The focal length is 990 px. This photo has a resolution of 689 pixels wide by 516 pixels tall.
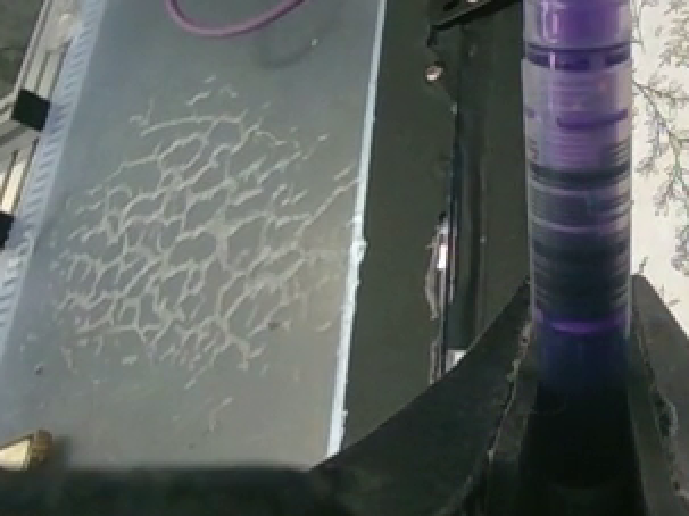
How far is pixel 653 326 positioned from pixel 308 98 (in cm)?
49.9

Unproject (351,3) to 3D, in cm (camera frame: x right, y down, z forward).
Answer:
(0.4, -15.6, 60.9)

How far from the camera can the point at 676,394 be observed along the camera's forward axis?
0.093 metres

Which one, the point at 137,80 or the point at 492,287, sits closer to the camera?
the point at 492,287

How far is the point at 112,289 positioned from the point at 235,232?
118mm

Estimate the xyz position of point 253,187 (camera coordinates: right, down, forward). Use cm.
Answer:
(-5.1, -4.2, 60.6)

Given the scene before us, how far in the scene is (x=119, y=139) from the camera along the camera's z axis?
2.498 feet

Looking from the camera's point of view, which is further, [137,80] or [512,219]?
[137,80]

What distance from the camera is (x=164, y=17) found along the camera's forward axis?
0.794 metres

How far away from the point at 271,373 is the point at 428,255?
0.357ft

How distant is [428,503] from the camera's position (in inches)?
2.81

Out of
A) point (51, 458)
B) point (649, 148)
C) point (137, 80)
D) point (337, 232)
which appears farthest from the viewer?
point (137, 80)

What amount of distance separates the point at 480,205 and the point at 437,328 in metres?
0.061

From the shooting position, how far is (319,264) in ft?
1.742

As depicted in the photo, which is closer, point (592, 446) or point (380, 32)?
point (592, 446)

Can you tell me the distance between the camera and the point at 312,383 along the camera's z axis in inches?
19.65

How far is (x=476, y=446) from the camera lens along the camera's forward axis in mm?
86

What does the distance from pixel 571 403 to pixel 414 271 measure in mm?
374

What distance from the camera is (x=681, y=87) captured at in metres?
0.400

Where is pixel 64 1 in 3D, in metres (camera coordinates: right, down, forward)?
(-0.246, -0.234, 0.956)

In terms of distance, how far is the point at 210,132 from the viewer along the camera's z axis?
0.669 m

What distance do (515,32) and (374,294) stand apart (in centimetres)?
14.8

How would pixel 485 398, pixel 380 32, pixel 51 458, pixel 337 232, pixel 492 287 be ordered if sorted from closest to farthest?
pixel 485 398 < pixel 492 287 < pixel 337 232 < pixel 380 32 < pixel 51 458
